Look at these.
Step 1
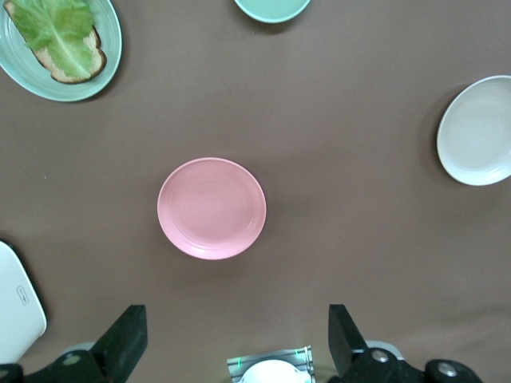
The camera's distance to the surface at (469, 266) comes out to 667 mm.
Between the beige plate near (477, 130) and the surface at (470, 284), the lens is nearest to the beige plate near (477, 130).
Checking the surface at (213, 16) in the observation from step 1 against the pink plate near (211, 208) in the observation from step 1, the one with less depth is the surface at (213, 16) in the observation from step 1.
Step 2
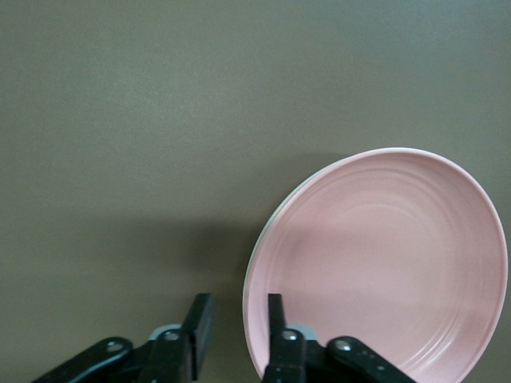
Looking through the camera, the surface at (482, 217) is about 202 mm away.
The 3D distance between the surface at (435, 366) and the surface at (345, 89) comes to 196 mm.
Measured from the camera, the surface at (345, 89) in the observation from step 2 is 222 mm away.
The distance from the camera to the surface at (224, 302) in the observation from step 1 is 655 mm.
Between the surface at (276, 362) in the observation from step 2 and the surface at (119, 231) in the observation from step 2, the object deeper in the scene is the surface at (119, 231) in the observation from step 2.
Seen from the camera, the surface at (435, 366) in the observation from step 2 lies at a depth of 199 mm.
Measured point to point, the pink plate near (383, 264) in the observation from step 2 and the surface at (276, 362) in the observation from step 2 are 124 mm apart.
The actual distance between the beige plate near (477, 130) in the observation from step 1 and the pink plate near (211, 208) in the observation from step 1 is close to 520 mm.
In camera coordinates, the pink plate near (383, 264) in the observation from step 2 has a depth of 195 mm.
